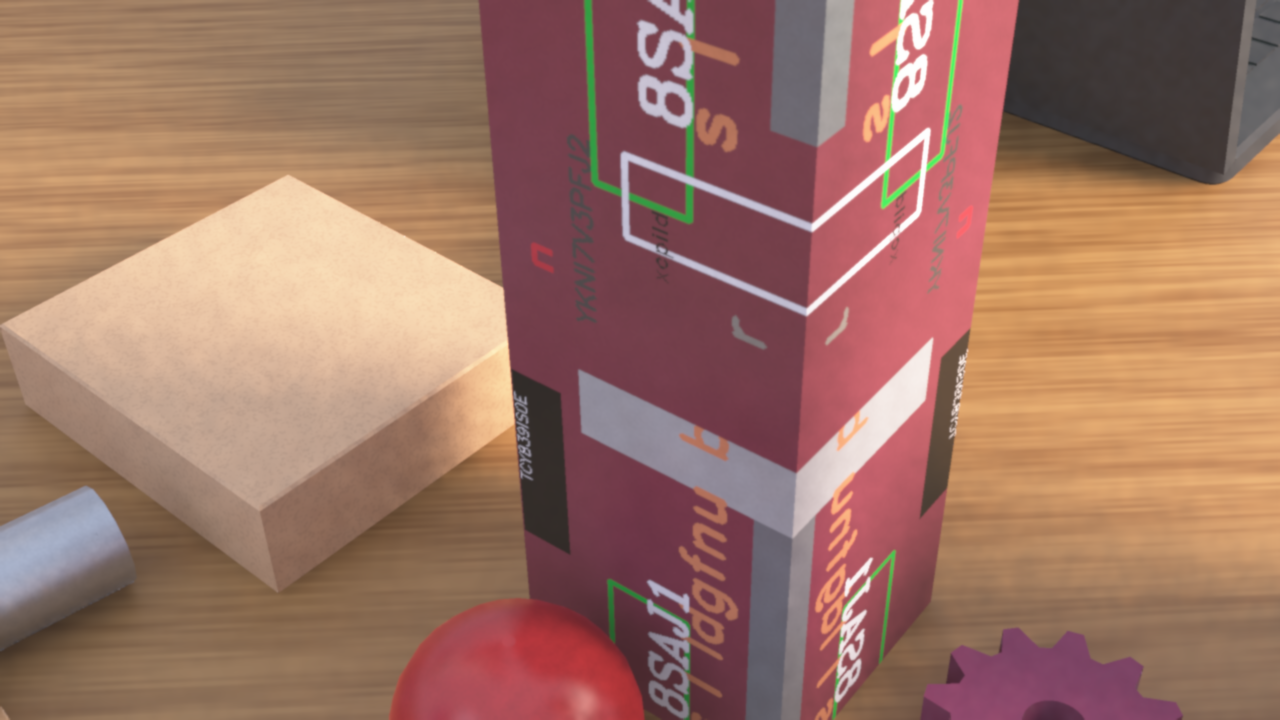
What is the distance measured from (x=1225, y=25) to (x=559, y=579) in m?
0.280

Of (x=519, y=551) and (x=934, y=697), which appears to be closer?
(x=934, y=697)

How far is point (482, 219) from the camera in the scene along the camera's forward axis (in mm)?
527

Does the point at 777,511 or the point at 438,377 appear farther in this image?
the point at 438,377

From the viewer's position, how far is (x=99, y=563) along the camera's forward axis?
14.94 inches

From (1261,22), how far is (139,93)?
0.430m

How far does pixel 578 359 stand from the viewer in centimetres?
31.1

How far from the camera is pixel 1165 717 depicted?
1.134 ft

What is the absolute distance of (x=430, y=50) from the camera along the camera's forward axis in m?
0.622

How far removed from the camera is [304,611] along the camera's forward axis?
15.36 inches

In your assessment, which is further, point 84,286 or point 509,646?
point 84,286

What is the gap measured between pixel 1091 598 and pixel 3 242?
362 millimetres

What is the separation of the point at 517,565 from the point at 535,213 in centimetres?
13.3

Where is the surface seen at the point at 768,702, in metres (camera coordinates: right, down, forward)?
(0.027, 0.072, 0.331)

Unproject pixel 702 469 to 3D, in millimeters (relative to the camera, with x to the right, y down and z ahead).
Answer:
(12, 21, 304)

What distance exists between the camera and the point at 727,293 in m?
0.274

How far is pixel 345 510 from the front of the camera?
15.79 inches

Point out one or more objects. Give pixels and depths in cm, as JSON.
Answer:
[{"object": "box", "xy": [274, 373], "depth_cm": 41.6}]
